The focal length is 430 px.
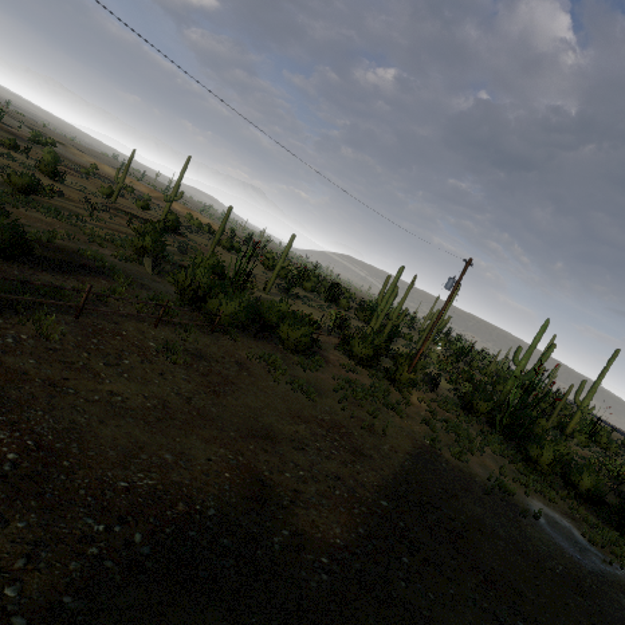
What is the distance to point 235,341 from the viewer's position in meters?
16.4

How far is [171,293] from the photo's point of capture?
64.4 ft

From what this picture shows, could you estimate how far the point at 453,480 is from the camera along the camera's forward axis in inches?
536

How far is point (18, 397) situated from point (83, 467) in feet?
6.73

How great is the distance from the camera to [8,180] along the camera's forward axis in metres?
29.2

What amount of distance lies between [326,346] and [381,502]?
15125 mm

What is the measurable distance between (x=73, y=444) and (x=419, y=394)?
20.3 m

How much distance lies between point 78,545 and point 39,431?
2453 mm

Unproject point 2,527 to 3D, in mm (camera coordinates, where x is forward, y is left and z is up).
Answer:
(4812, 3303, -2322)

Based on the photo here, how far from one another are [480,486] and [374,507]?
713 centimetres

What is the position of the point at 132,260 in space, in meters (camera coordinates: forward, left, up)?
(23.58, 9.29, 2.62)

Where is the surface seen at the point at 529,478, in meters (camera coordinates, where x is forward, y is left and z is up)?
(17.98, -9.69, -7.41)

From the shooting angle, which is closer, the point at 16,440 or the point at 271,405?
the point at 16,440

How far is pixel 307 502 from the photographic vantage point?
26.6 ft

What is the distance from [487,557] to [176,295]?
15606mm

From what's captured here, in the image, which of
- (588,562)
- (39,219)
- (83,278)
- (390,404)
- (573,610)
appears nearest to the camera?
(573,610)

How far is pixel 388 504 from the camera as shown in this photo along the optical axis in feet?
31.6

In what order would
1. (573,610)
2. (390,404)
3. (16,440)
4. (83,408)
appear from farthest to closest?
1. (390,404)
2. (573,610)
3. (83,408)
4. (16,440)

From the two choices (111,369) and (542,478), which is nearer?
(111,369)

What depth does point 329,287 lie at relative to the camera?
58604 millimetres

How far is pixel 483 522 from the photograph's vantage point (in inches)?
440

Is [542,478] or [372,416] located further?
[542,478]

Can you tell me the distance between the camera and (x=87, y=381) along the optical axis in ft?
29.4
